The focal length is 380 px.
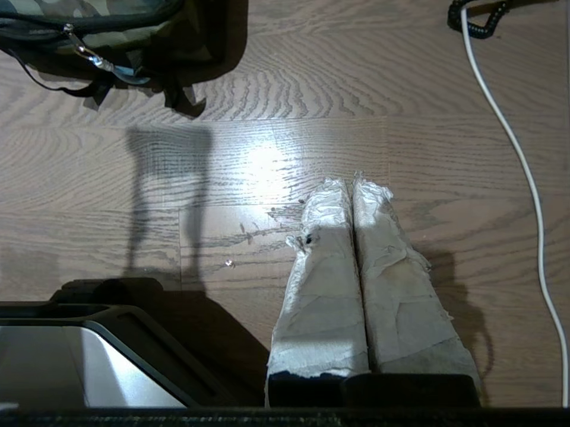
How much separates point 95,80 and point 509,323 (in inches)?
28.72

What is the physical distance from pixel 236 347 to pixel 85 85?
0.48 meters

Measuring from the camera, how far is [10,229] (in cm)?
64.5

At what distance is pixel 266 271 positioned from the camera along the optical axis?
59.6 centimetres

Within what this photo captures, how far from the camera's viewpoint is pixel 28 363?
362 mm

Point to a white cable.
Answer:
(519, 154)

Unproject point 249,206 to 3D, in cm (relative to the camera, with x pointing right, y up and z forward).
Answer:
(-5.4, 1.0, 60.0)

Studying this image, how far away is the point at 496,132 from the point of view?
0.55 m

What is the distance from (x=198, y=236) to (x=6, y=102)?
1.237 ft

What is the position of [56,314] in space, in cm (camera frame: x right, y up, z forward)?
(-21.5, -9.6, 37.9)

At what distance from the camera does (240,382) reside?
23.57 inches

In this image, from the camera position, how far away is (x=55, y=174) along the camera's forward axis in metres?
0.64

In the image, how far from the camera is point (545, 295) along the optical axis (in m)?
0.54

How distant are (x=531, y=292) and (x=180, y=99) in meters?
0.61

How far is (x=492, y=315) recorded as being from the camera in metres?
0.55
